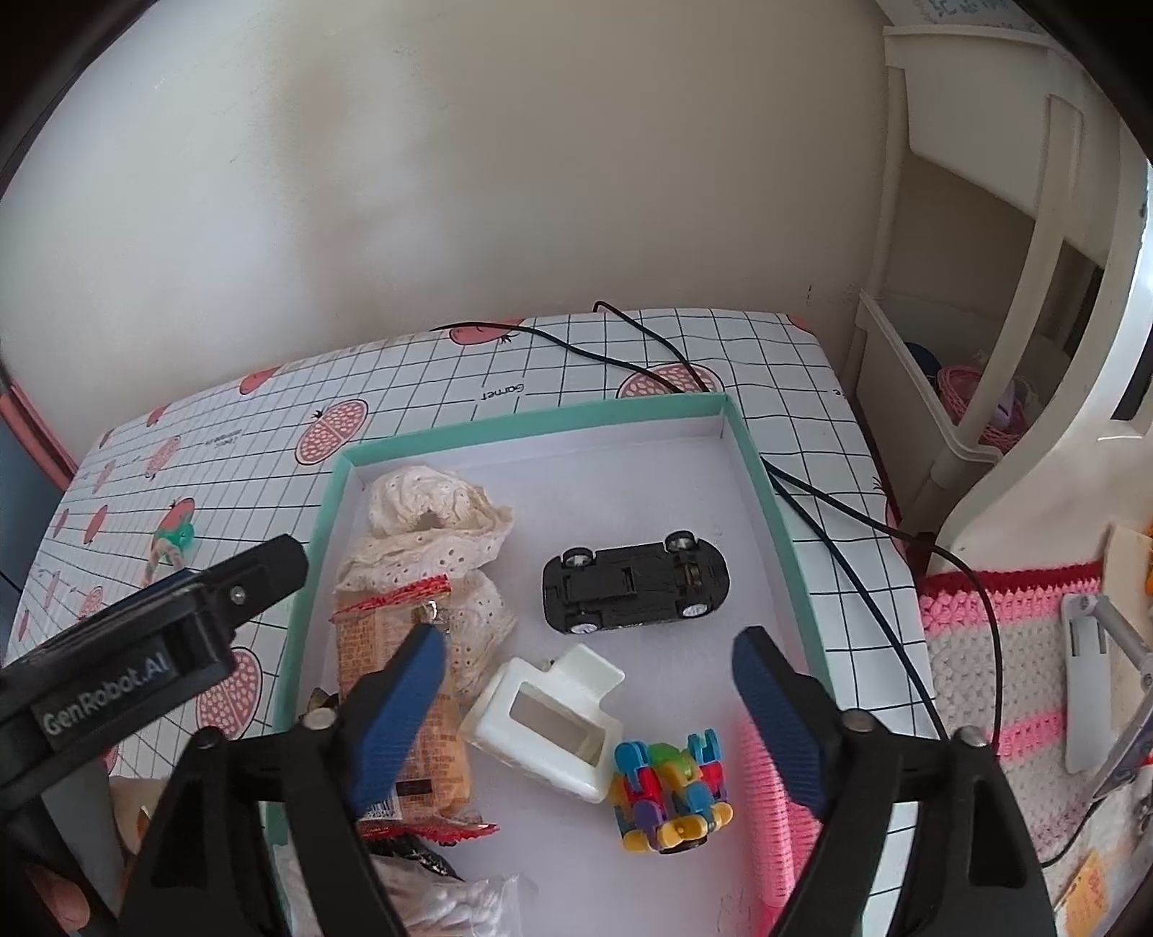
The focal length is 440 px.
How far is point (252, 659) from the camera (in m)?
0.197
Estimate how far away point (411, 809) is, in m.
0.111
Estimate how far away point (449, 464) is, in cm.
25.2
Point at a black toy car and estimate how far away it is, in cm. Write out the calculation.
Position in the image: (646, 584)
Edge pixels: (542, 595), (726, 568)
Apparent size = √((726 - 542)² + (595 - 568)²) = 186 px
Real size ≈ 7.6 cm
Depth = focal length × real size / apparent size = 440 × 7.6 / 186 = 18.0 cm
